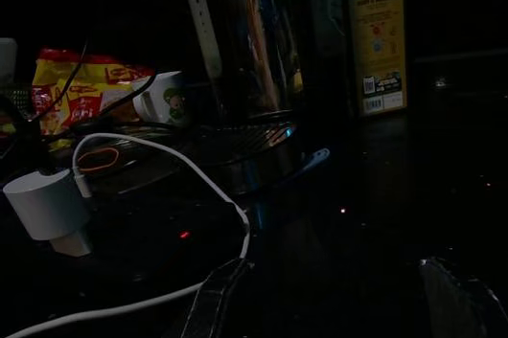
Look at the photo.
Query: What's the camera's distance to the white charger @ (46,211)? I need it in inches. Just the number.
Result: 9.0
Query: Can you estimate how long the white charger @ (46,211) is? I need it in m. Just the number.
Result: 0.055
